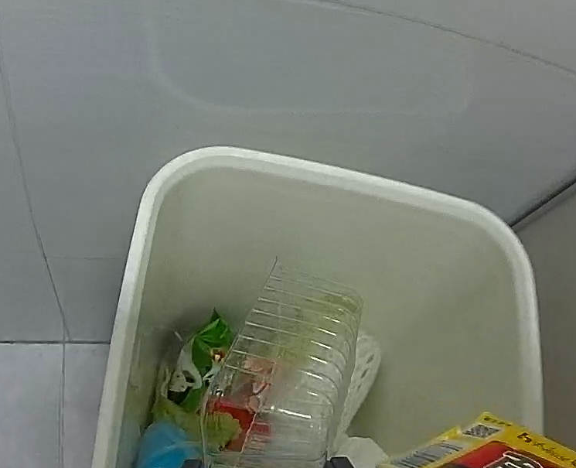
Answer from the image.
How far is the point at column 35, row 433 from where the picture was taken?
A: 91.3 centimeters
B: 50.6 centimeters
Answer: B
How far would I have to move to get from the point at column 39, row 21 to the point at column 569, row 370 in a straight line?
A: 50.5 centimeters
B: 31.2 centimeters
Answer: B
How far does the point at column 569, row 370 lie from the point of view of this shot?
A: 46.6 centimeters
B: 29.4 centimeters
C: 18.5 centimeters
Answer: B
Work out how far the point at column 131, row 22 is from the camera's viewpoint.
A: 168.1 centimeters
B: 18.2 centimeters
C: 80.2 centimeters
D: 38.3 centimeters
Answer: B
Give me the range from the camera to the point at column 557, row 18.
A: 30.0 centimeters
B: 48.7 centimeters
C: 78.8 centimeters
D: 18.6 centimeters
Answer: D
The point at column 143, row 7 from the point at column 35, row 433, distance?
A: 6.9 centimeters
B: 24.9 centimeters
C: 13.1 centimeters
D: 47.3 centimeters
Answer: D
So how far away from us is the point at column 96, row 40 in this picture?
A: 12.6 centimeters
B: 18.7 centimeters
Answer: B
